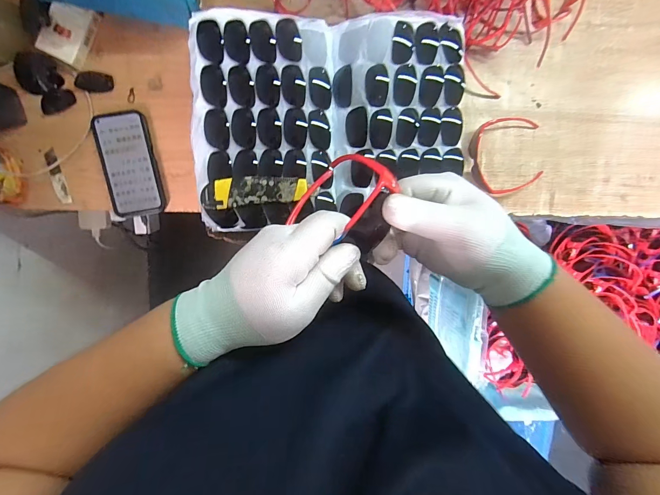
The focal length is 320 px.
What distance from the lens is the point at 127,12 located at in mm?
450

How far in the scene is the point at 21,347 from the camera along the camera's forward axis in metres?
0.669

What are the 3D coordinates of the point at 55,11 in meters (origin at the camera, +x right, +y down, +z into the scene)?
(-0.412, -0.354, 0.479)

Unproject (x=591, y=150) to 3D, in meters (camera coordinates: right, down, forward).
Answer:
(0.510, -0.189, 0.623)

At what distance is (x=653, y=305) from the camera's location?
31.63 inches

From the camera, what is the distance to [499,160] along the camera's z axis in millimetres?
599

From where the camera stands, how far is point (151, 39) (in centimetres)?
52.1

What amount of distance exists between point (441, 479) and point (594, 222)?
71.8 cm

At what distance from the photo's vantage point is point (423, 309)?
1.073m

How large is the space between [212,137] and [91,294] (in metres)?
0.687

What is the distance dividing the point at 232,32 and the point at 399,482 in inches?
20.77

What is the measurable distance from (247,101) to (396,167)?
240 mm

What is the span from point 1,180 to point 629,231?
126.4cm

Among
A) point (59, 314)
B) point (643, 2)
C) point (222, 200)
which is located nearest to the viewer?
point (222, 200)

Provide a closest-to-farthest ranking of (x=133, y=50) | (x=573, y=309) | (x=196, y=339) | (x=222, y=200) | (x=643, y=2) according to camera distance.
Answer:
(x=196, y=339)
(x=573, y=309)
(x=222, y=200)
(x=133, y=50)
(x=643, y=2)

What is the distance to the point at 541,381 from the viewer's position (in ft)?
0.997

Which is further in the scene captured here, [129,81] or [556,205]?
[556,205]

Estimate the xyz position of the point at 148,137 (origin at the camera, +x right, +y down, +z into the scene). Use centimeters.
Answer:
(-29.8, -18.0, 52.3)

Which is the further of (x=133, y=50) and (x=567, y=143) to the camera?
(x=567, y=143)

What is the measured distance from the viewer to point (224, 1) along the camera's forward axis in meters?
0.521

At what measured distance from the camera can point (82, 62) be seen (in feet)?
1.639

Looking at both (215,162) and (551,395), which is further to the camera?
(215,162)

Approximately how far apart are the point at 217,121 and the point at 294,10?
0.245 meters
